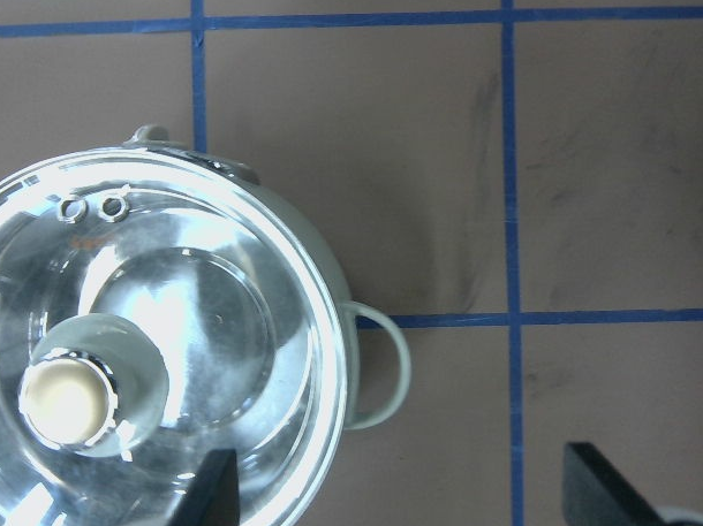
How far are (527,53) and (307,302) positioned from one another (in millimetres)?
273

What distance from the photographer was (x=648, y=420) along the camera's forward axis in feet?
1.373

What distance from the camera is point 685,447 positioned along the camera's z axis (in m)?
0.419

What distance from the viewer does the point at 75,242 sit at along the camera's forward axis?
35.3 cm

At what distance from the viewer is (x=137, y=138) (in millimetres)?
324

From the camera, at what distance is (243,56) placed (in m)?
0.416

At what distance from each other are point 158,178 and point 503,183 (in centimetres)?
25.6

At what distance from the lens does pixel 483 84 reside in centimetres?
41.2

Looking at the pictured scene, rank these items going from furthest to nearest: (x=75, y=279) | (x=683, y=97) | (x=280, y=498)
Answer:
(x=683, y=97) > (x=75, y=279) > (x=280, y=498)

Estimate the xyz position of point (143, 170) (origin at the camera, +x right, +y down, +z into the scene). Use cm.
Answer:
(-11.2, -5.0, 28.8)

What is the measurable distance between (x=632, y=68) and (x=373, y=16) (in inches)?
8.08

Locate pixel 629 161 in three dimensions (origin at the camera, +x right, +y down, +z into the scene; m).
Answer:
(0.218, -0.079, 0.411)

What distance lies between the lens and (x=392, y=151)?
415mm

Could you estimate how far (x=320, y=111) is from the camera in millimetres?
416

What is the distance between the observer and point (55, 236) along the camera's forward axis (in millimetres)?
333

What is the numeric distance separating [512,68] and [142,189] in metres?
0.288

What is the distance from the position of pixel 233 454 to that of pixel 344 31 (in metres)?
0.356

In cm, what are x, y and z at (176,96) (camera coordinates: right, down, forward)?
(-13.7, -13.1, 41.8)

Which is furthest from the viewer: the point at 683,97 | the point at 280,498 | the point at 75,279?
the point at 683,97

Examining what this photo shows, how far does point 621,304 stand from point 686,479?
150 millimetres

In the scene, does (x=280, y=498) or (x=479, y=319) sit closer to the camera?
(x=280, y=498)

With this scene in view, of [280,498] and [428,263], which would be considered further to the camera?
[428,263]

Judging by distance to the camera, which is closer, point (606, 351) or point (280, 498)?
point (280, 498)
